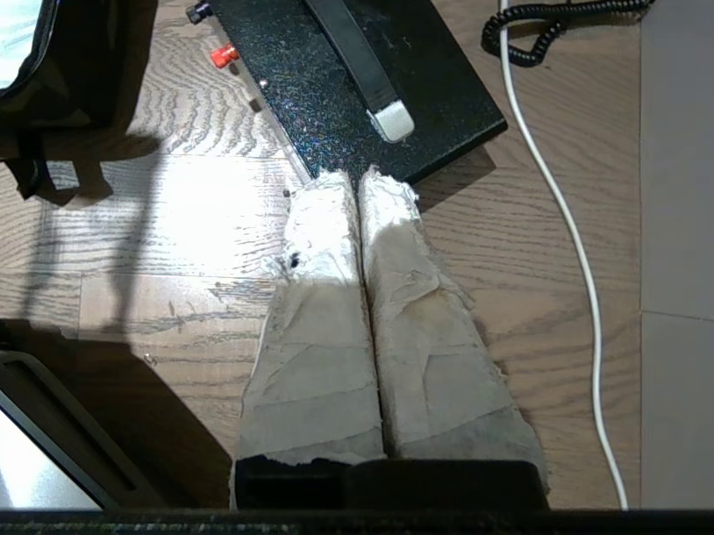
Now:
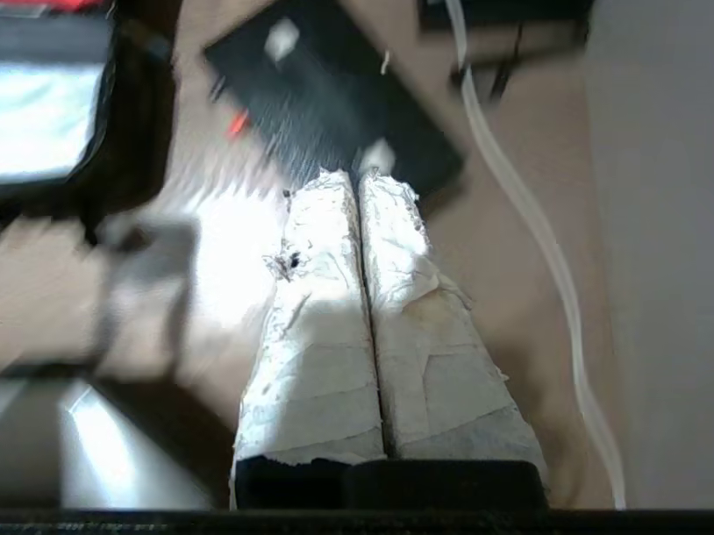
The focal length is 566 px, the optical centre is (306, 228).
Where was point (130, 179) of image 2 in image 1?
[86, 110]
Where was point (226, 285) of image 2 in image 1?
[195, 250]
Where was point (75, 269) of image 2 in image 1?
[13, 214]
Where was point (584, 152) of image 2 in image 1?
[632, 131]
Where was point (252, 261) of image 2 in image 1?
[228, 224]
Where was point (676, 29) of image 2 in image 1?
out of view
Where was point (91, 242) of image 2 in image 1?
[34, 183]
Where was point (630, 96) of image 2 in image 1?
[706, 67]
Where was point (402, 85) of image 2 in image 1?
[435, 21]
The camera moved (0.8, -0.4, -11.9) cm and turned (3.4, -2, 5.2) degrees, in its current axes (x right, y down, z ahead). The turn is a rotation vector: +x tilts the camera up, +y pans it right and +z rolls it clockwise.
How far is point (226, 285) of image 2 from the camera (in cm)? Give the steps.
In image 1: (195, 250)
Lens distortion: small
Corrected for the turn = (195, 250) rotated by (-3.4, 2, -5.2) degrees = (219, 293)
Shift in y = 293 − 285 = 8 px, too small to triangulate
Estimated depth ≈ 73.2 cm
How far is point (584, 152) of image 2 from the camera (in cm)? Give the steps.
In image 1: (632, 131)
Lens distortion: small
Corrected for the turn = (632, 131) rotated by (-3.4, 2, -5.2) degrees = (647, 133)
Shift in x = 647 − 584 = 63 px
Pixels from centre = 647 − 306 = 341 px
Depth = (focal length × move right − pixels from centre × move ahead) ÷ shift = (566 × 0.8 − 341 × (-11.9)) ÷ 63 = (452.8 − (-4057.9)) ÷ 63 = 4510.7 ÷ 63 = 71.6 cm
